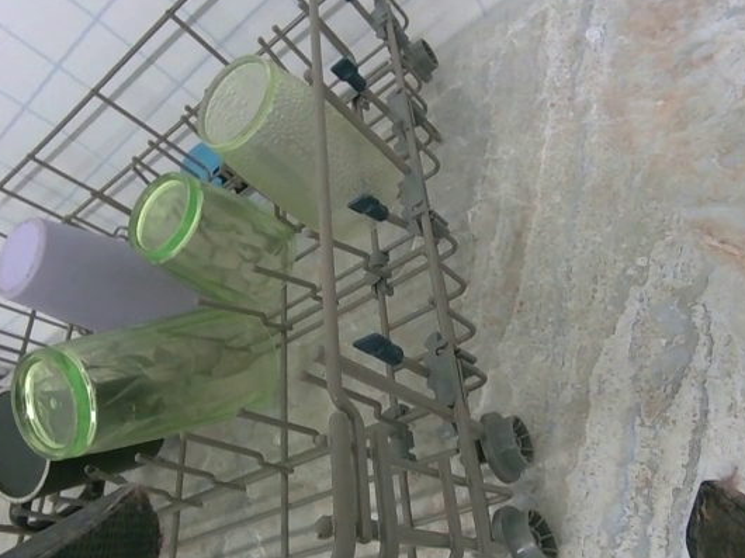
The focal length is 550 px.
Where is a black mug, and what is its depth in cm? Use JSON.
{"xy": [11, 447], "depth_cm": 36.9}
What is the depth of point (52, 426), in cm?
28.2
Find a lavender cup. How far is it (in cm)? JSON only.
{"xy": [80, 277], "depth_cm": 37.7}
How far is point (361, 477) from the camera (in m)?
0.163
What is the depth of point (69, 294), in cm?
37.0
